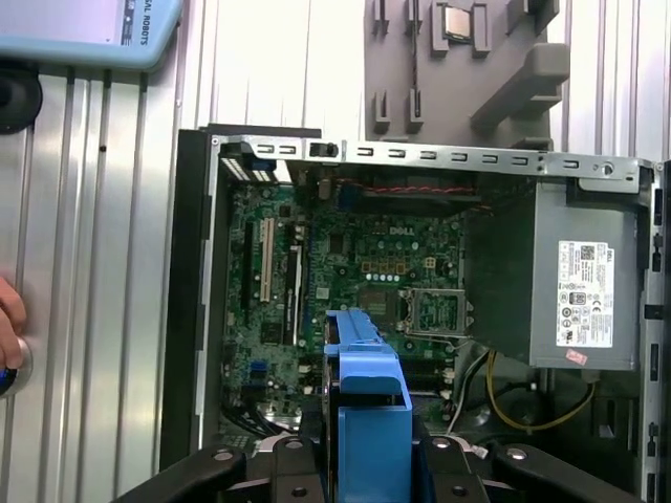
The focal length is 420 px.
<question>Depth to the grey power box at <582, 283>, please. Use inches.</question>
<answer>12.0 in</answer>
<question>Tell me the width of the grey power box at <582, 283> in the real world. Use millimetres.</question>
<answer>151 mm</answer>
